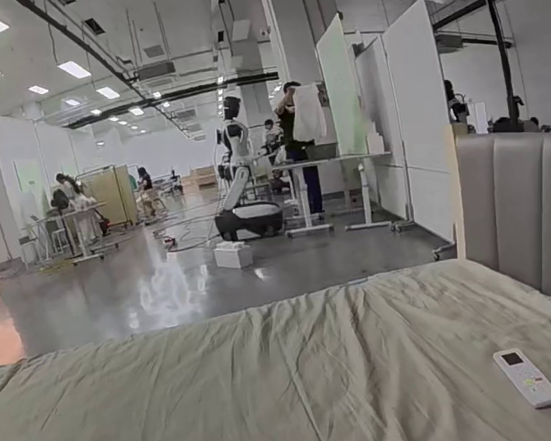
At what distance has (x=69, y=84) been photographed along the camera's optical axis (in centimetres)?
686.3

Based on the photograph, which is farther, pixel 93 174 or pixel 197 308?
pixel 93 174

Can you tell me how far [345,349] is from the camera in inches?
27.45

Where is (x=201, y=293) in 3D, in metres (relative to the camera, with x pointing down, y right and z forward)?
(0.525, -0.534, 2.783)

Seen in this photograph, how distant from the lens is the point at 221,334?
85.1 cm

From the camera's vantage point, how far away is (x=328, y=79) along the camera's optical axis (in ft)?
14.665

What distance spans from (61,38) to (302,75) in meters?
4.277

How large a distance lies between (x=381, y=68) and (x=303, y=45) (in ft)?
8.422

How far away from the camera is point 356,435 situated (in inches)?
18.19

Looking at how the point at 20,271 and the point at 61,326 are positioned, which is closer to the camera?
the point at 61,326

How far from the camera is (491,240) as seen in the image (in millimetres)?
933

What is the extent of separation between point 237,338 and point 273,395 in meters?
0.250

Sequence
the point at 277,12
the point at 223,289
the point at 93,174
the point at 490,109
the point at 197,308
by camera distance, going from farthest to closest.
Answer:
the point at 490,109, the point at 93,174, the point at 277,12, the point at 223,289, the point at 197,308

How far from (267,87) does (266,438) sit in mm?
7347

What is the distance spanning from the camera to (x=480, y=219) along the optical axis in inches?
38.23

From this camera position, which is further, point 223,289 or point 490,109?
point 490,109

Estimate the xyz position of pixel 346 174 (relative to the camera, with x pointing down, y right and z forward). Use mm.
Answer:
(-629, 929, 5183)

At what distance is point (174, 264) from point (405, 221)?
2.317 metres

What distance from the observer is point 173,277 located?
3.415 m

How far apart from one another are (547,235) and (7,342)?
349.4 centimetres

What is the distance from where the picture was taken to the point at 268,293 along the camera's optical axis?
250.9 cm

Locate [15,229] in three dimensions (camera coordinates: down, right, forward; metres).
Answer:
(-0.073, -4.474, 5.894)

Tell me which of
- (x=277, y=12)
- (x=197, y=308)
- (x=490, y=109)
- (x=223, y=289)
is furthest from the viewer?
(x=490, y=109)
